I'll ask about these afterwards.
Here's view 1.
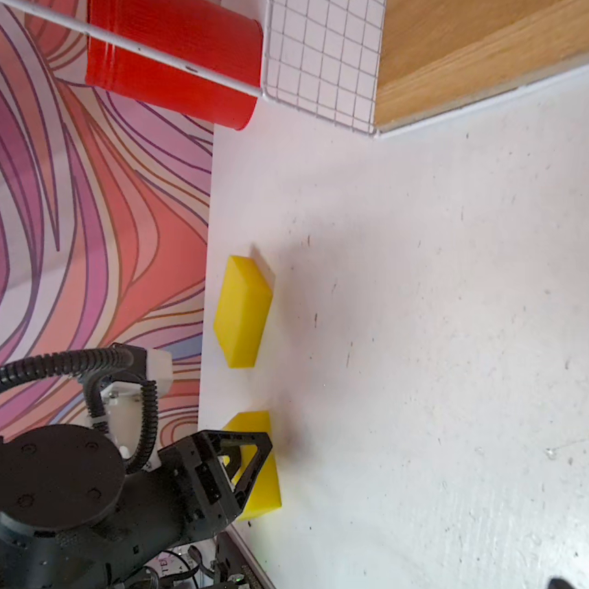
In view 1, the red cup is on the left.
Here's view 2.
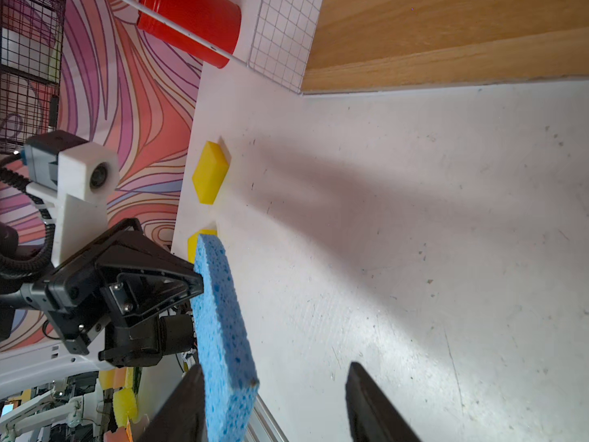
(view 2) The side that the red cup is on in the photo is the left.
